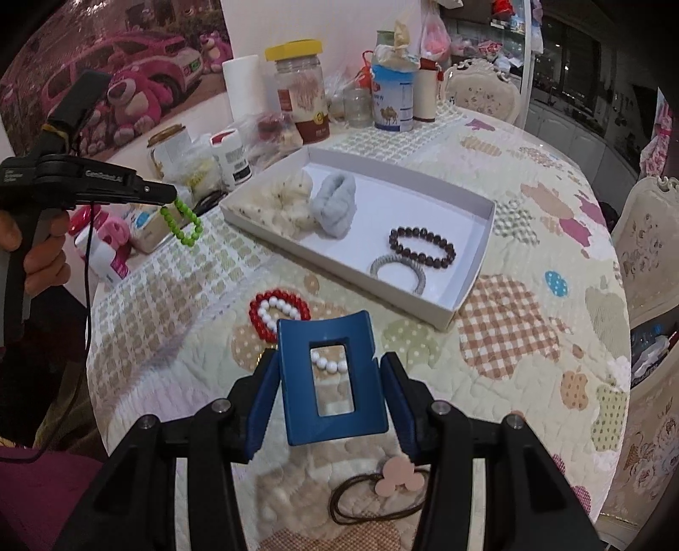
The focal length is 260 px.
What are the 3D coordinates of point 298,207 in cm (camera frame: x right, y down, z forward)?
(-3.6, -10.2, 30.8)

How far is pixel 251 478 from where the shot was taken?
0.534 feet

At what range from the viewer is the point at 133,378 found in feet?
0.725

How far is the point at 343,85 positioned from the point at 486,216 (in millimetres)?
536

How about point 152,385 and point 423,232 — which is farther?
point 423,232

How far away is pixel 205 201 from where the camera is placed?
0.404 m

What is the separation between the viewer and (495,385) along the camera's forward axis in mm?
185

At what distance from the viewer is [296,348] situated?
0.123 metres

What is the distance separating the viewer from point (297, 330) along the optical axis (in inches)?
5.07

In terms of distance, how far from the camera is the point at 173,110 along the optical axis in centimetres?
36.2

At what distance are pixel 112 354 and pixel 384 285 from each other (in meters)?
0.337

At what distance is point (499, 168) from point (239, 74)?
57.6 cm

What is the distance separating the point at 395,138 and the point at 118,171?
21.61 inches

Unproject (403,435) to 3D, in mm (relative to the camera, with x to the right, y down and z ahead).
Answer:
(25, 48, 74)

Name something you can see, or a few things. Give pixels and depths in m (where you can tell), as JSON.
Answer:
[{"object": "white tray", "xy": [475, 271], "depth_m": 0.225}, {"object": "dark bead bracelet", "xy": [422, 246]}, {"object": "pink charm", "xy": [397, 473], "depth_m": 0.152}, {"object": "grey coil tie", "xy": [397, 271]}]

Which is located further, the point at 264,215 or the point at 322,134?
the point at 322,134

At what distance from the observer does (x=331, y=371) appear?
0.688ft

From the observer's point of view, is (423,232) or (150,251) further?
(150,251)
